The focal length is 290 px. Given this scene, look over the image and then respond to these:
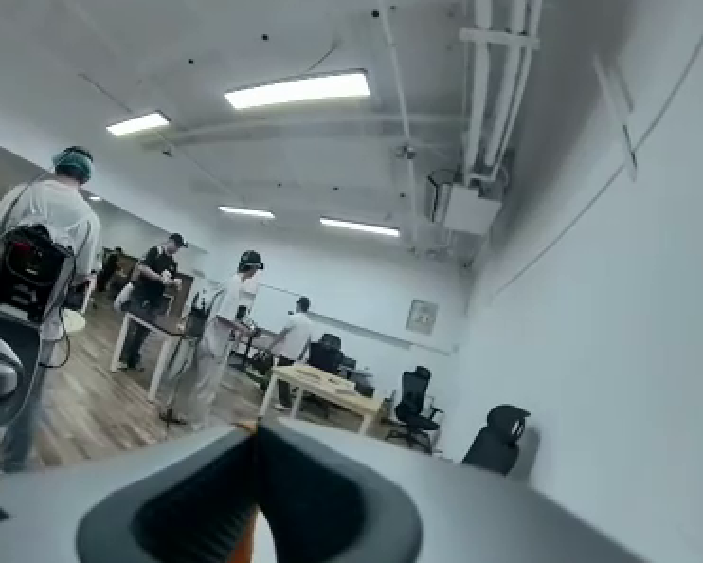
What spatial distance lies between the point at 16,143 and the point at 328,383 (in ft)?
17.44

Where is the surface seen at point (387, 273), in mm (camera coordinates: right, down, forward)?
(661, -137, 5399)

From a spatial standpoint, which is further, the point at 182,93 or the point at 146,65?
the point at 182,93

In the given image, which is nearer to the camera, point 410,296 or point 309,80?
point 309,80

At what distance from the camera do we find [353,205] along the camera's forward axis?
191.52 inches

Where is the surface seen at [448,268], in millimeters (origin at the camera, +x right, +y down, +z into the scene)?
(1726, -230, 5261)

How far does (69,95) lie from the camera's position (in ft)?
8.10

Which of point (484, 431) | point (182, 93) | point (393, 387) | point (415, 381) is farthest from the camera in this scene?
point (393, 387)

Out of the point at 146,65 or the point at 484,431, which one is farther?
the point at 146,65

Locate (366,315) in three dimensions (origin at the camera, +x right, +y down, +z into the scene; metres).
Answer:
(0.285, 0.618, 5.333)

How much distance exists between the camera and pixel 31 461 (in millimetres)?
728

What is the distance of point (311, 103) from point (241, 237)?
3.59 metres

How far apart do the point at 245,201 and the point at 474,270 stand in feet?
15.03

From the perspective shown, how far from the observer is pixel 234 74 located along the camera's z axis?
8.418 feet

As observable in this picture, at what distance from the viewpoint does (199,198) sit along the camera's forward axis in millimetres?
5311

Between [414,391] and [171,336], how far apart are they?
342.3 cm

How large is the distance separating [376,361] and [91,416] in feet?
14.62

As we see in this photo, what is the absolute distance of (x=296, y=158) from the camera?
3.87 m

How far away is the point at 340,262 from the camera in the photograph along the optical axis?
554.4 cm

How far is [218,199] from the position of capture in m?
5.49

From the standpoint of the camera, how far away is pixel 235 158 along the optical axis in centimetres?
412.8

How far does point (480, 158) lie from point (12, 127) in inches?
225.64

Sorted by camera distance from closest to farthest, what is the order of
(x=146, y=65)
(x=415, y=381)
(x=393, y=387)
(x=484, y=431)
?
1. (x=484, y=431)
2. (x=146, y=65)
3. (x=415, y=381)
4. (x=393, y=387)
